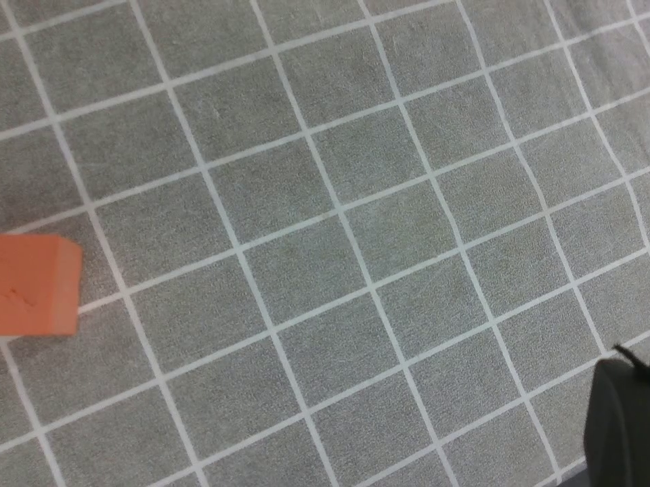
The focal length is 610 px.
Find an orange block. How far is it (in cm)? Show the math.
Location: (15, 285)
Opposite edges: (23, 234), (23, 335)
Size in the image = 335 - 234 = 101 px
Actual size ≈ 3.5 cm
Depth = focal length × actual size / size in the image = 610 × 3.5 / 101 = 21.1 cm
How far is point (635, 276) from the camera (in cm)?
32.2
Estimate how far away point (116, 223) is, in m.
0.258
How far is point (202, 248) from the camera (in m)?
0.266
